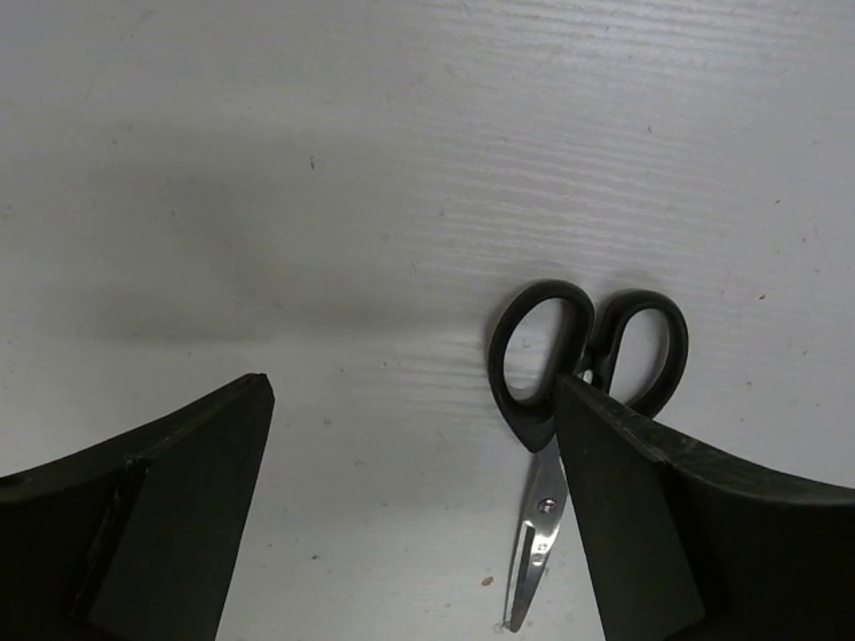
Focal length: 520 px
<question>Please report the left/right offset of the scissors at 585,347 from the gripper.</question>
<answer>5.6 centimetres to the right</answer>
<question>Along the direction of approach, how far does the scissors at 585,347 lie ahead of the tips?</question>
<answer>2.0 centimetres</answer>
